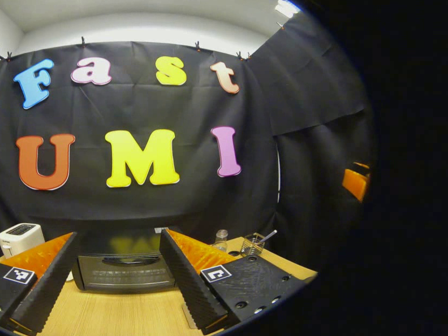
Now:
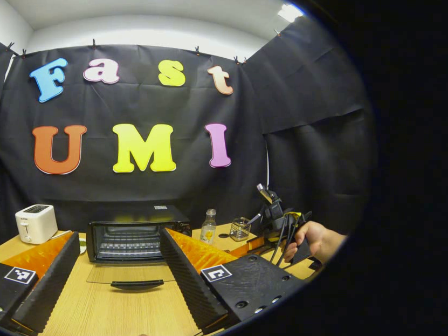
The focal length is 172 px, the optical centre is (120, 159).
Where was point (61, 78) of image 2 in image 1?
[46, 81]
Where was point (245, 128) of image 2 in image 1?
[254, 130]
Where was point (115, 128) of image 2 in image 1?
[107, 135]
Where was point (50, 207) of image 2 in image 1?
[37, 227]
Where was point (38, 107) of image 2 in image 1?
[22, 115]
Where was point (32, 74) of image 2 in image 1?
[16, 78]
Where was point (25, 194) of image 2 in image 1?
[11, 212]
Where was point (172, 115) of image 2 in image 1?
[173, 119]
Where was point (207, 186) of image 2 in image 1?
[215, 198]
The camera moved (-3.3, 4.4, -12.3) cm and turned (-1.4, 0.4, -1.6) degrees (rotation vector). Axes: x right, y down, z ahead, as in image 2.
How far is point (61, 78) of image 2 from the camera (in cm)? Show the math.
Match in image 1: (46, 81)
Lens distortion: too large to triangulate
Depth by eye ≈ 93.4 cm
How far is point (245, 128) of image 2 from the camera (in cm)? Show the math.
Match in image 1: (254, 130)
Lens distortion: too large to triangulate
Depth by eye ≈ 88.7 cm
